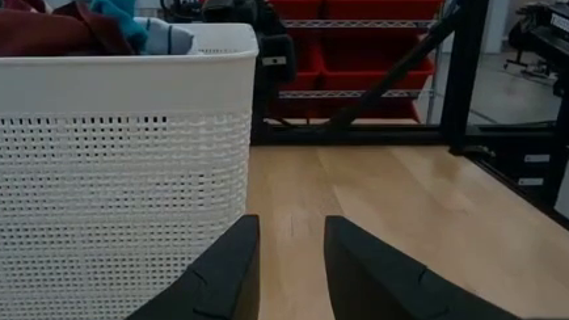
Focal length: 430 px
(1) For this image, determine the depth of point (182, 218). I need it in mm. Digits only.
Solution: 200
(2) For this image, determine the depth of point (498, 205). I need it in mm. Digits only.
Solution: 566
(3) For this image, determine the depth of point (320, 32). I need it in mm. Digits only.
Solution: 2101
(4) For this image, determine the depth of point (488, 294). I need it in mm. Digits only.
Solution: 386
(5) For this image, determine the depth of point (466, 176). I need it in mm. Digits only.
Solution: 659
(6) For this image, determine the depth of point (185, 188). I need it in mm. Digits only.
Solution: 194
(7) Give an estimate of the distance between point (34, 214) and point (488, 294). I need it in mm. Digits only.
Solution: 368
